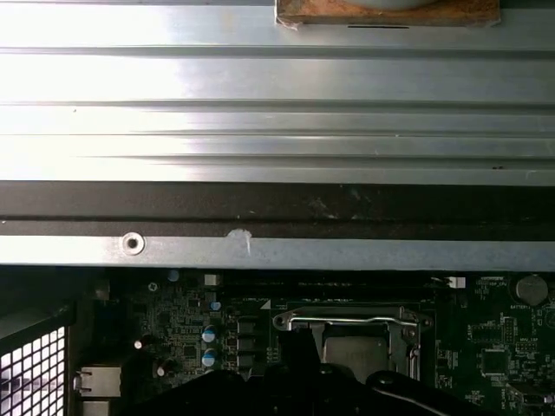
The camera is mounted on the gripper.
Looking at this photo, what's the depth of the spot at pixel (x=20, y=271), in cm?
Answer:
About 13.5 centimetres.
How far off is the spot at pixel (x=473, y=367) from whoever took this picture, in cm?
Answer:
Somewhere near 22.0 centimetres.
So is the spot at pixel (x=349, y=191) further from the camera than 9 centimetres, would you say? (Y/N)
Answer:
N.
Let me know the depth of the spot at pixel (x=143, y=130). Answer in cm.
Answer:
24.8 centimetres.
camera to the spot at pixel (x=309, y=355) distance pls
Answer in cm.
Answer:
About 12.0 centimetres from the camera.
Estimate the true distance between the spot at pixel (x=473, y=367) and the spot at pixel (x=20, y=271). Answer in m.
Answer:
I get 0.257 metres.
